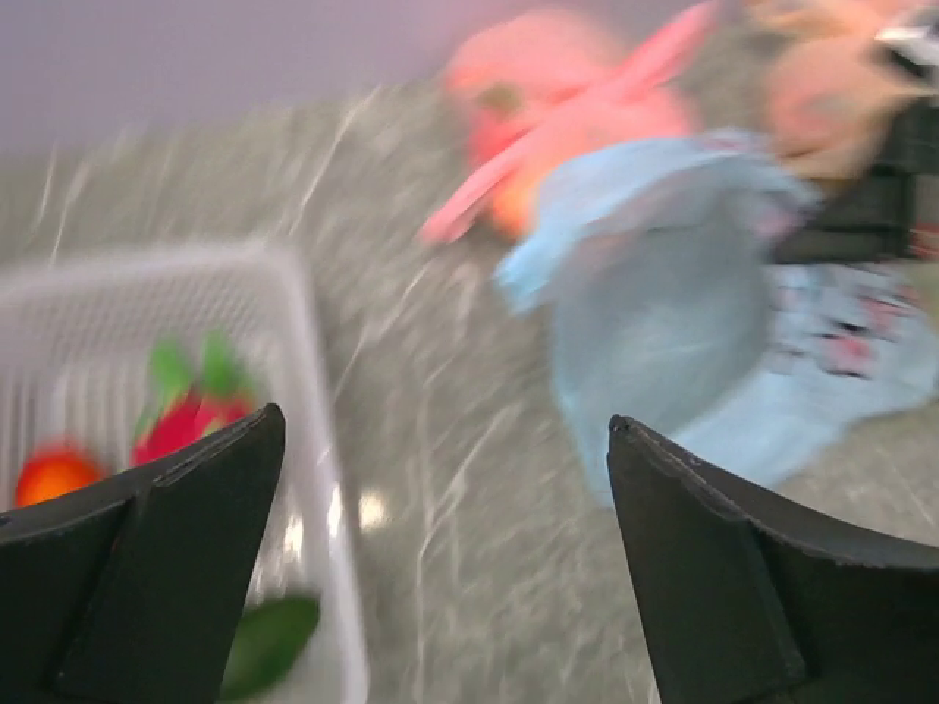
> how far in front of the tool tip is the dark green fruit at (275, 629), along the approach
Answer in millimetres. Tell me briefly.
21 mm in the pointing direction.
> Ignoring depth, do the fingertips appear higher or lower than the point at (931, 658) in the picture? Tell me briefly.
In the picture, the fingertips appear higher than the point at (931, 658).
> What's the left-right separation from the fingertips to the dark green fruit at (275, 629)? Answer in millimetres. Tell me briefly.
126 mm to the left to line up with the dark green fruit at (275, 629).
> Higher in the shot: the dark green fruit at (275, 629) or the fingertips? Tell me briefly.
In the shot, the fingertips appear higher than the dark green fruit at (275, 629).
